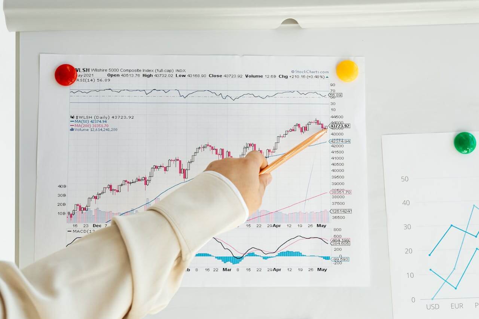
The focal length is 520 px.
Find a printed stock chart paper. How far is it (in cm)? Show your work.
Position in the image: (198, 129)
Opposite edges: (39, 124), (365, 189)
Size in the image = sqrt((365 - 39)^2 + (189 - 124)^2) = 332 px
Real size: about 29.9 cm
Depth = focal length * real size / size in the image = 520 * 29.9 / 332 = 46.8 cm
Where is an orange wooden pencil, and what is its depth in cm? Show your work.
Position in the image: (293, 152)
Opposite edges: (259, 174), (327, 129)
Size in the image = sqrt((327 - 259)^2 + (174 - 129)^2) = 82 px
Real size: about 7.2 cm
Depth = focal length * real size / size in the image = 520 * 7.2 / 82 = 45.7 cm
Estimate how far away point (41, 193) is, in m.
0.460
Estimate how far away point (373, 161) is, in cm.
46.7
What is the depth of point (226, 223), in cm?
36.6
